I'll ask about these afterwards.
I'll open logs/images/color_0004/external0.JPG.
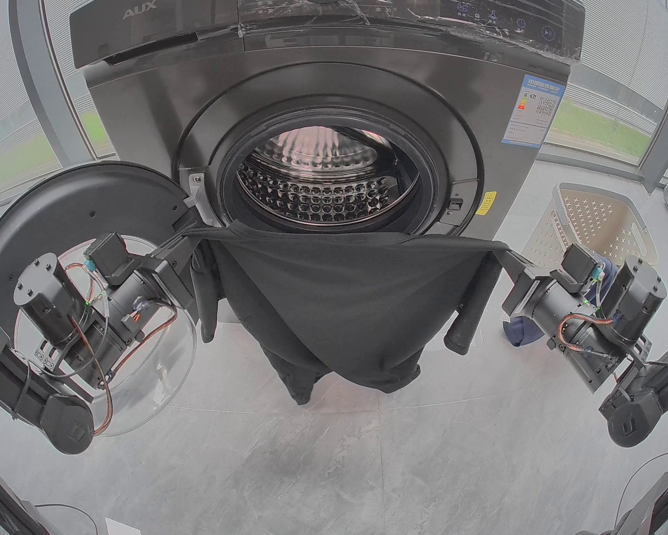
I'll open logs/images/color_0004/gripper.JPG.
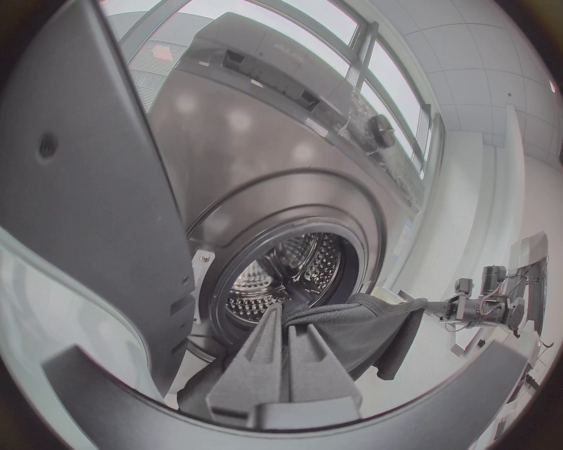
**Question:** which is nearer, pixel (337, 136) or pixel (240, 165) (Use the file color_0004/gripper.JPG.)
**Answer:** pixel (240, 165)

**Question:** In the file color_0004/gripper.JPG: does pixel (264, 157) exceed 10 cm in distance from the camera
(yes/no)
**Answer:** yes

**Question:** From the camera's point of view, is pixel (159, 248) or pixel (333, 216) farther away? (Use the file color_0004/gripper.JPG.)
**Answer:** pixel (333, 216)

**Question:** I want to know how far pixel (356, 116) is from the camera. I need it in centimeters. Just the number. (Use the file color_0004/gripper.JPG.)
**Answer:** 17.8

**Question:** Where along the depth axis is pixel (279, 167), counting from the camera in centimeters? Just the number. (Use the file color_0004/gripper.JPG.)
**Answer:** 17.5

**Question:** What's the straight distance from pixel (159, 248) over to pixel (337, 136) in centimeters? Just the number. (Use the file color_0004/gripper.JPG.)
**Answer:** 22.9

